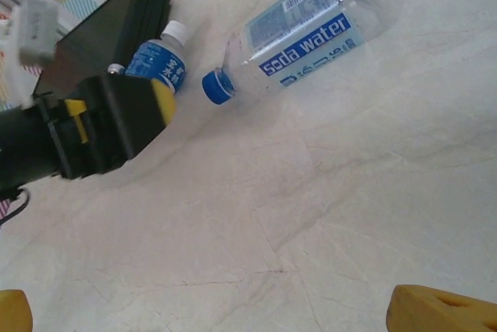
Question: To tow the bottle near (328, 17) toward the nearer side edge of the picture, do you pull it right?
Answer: Yes

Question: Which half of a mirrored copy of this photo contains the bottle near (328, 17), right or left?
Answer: Left

